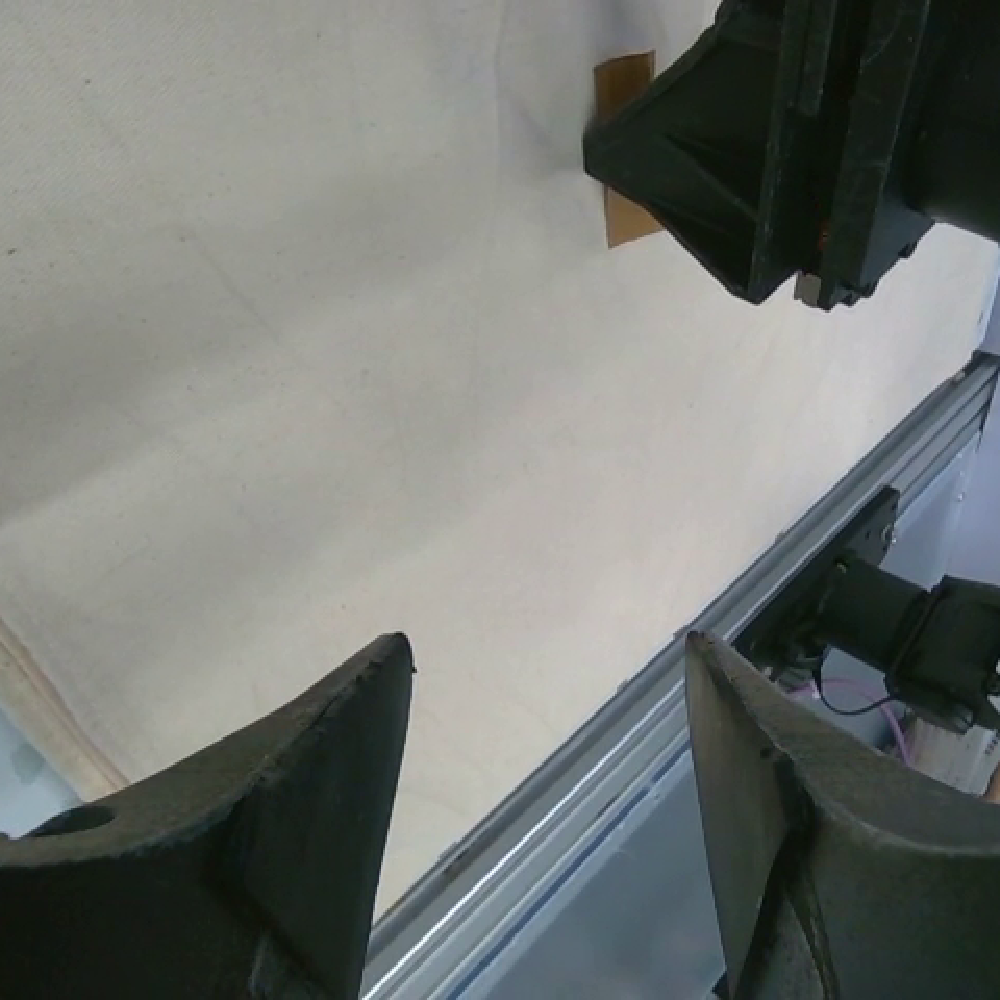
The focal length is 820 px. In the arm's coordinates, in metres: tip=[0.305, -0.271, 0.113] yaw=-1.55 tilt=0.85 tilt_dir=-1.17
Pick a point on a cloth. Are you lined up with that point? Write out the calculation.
Cloth: pixel (296, 373)
Where the gripper would land if it went straight down: (276, 461)
Offset right in the picture ≈ 0.009 m
Offset up in the picture ≈ 0.021 m
Picture right, in the arm's axes = (cos(yaw), sin(yaw)) = (cos(-1.55), sin(-1.55)) = (0.021, -1.000)
Picture up, in the arm's axes = (-sin(yaw), cos(yaw)) = (1.000, 0.021)
Move = offset right × picture right + offset up × picture up = 0.009 × (0.021, -1.000) + 0.021 × (1.000, 0.021) = (0.021, -0.009) m
Goal = tip + move = (0.305, -0.271) + (0.021, -0.009) = (0.326, -0.280) m
Length of the move = √(0.021² + (-0.009)²) = 0.023 m
Lined up (within 0.02 m)? 0.023 ≥ 0.02, so no
